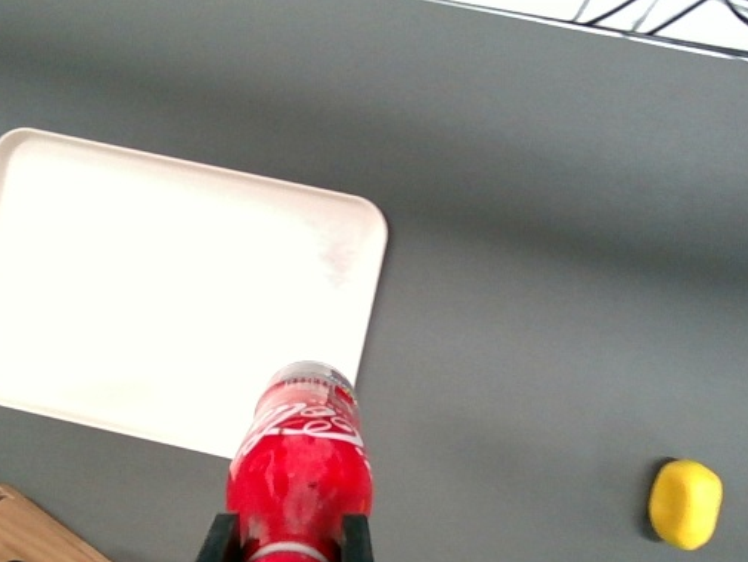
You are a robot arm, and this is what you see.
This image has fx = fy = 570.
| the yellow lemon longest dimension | 7.7 cm |
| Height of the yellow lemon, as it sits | 4.5 cm |
